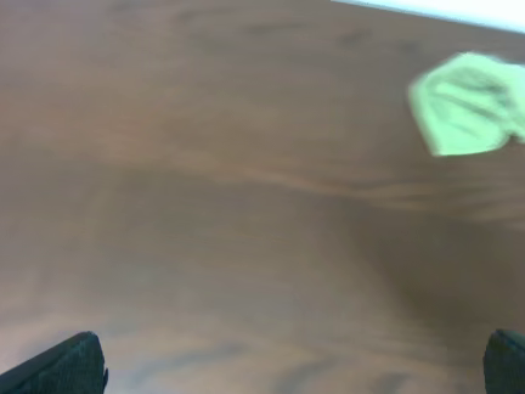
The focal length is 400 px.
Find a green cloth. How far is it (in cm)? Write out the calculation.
Position in the image: (484, 99)
Opposite edges: (477, 53), (492, 150)
Span in pixels = sqrt((492 - 477)^2 + (150 - 53)^2) = 98 px
Physical span ≈ 11.9 cm
Distance from the camera = focal length * physical span / span in pixels = 400 * 11.9 / 98 = 48.6 cm
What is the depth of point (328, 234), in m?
0.437
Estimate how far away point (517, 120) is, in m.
0.469
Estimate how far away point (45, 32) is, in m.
0.528
